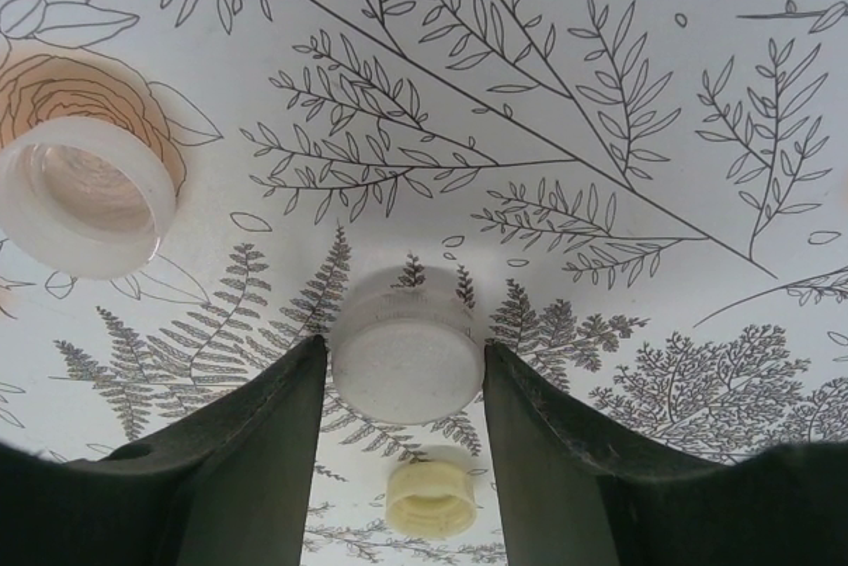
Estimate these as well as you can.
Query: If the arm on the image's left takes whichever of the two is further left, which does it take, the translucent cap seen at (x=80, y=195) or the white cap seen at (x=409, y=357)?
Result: The translucent cap.
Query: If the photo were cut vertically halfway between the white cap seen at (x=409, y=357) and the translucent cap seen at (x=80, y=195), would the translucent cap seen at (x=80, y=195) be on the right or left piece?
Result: Left.
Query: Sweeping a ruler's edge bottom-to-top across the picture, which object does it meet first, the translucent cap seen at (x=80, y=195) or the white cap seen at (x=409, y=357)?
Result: The white cap.
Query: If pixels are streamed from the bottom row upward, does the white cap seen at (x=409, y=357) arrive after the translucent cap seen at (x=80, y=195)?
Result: No.
